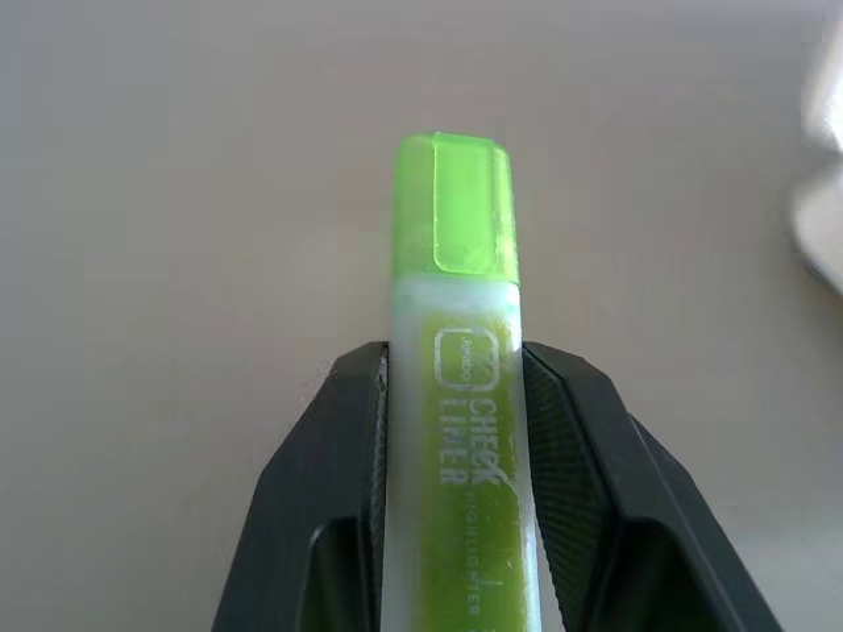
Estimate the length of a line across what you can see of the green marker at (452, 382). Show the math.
Real span ~ 2.2 cm
Endpoints: (390, 382), (522, 382)
Span in pixels = 522 - 390 = 132 px
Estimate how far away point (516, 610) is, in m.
0.08
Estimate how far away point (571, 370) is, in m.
0.08
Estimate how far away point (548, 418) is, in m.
0.08
